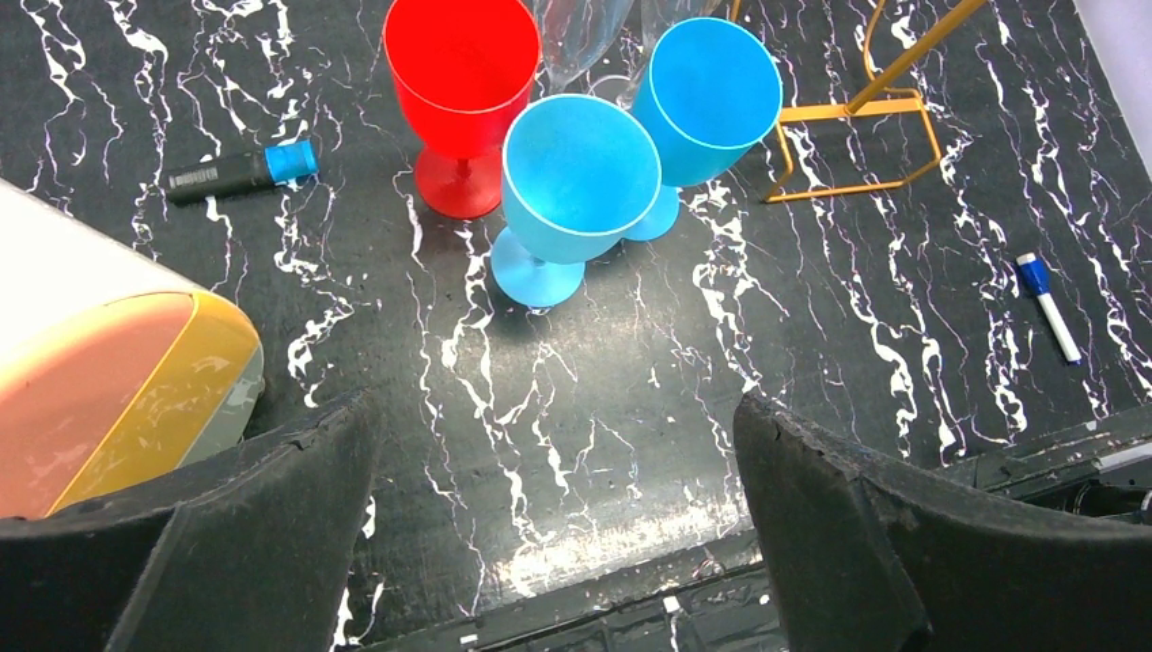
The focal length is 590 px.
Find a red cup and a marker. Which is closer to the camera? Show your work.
Red cup: at (462, 44), depth ~ 35.4 cm
Marker: at (1034, 272), depth ~ 54.5 cm
Compare the depths: 35.4 < 54.5
Closer to the camera: red cup
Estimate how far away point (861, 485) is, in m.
0.087
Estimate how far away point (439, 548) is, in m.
0.413
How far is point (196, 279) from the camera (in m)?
0.418
